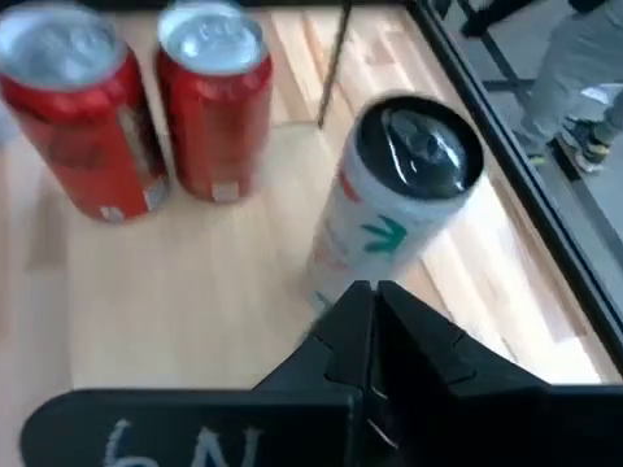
Give me the range from the camera to the black lid. Round it. Answer in a sentence. -> From the viewpoint of this photo, the black lid is 17 cm away.
The black lid width? Round it. Answer in a sentence. -> The real width of the black lid is roughly 5 cm.
the dark-lidded can at (409, 175), width
Round it. Answer in a sentence. -> The true width of the dark-lidded can at (409, 175) is 5 cm.
